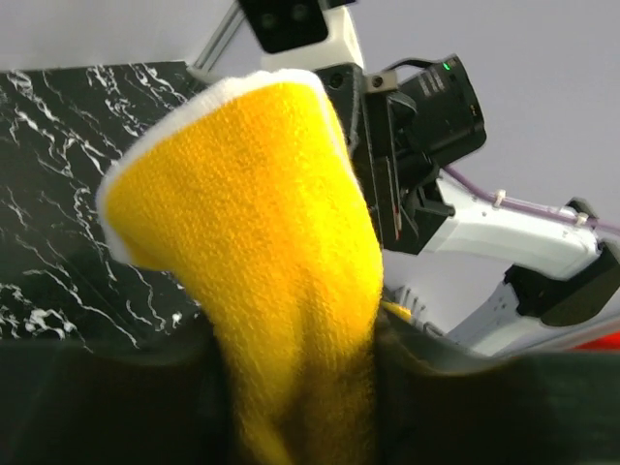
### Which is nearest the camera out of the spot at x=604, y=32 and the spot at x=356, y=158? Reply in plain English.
The closer one is the spot at x=356, y=158.

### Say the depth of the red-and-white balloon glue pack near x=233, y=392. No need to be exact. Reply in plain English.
I'd need a view that shows the red-and-white balloon glue pack, and this one doesn't.

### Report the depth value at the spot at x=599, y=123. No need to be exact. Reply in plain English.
It's about 644mm away.

